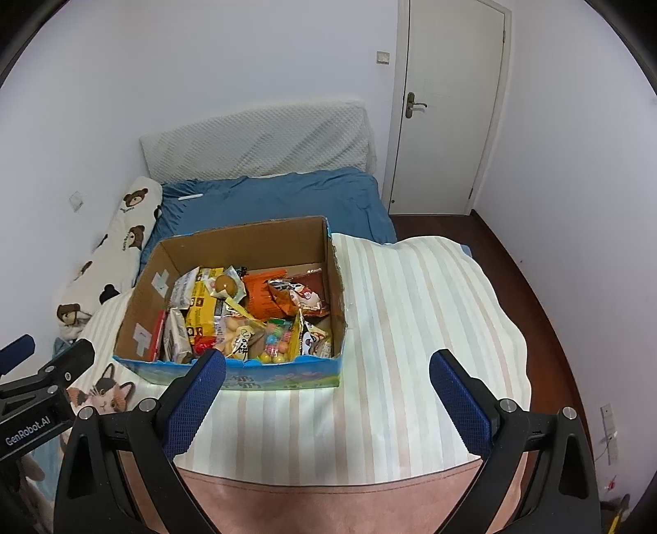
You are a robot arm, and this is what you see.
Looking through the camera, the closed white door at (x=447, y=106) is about 129.2 centimetres away.
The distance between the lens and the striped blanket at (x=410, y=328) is 37.3 centimetres.
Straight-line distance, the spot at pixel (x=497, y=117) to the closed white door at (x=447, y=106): 45.1 centimetres.
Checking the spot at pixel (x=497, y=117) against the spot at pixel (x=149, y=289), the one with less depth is the spot at pixel (x=149, y=289).
